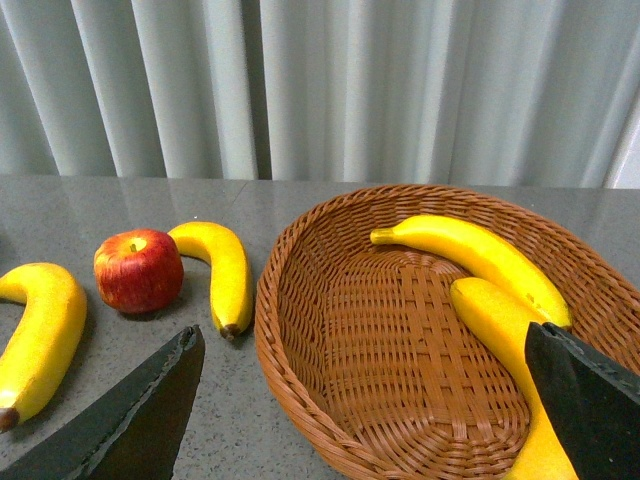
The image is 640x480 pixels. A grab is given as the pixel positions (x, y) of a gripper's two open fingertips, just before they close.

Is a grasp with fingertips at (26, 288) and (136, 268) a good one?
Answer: No

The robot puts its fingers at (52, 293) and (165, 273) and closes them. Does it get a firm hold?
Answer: No

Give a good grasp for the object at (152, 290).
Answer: [[85, 288], [192, 260]]

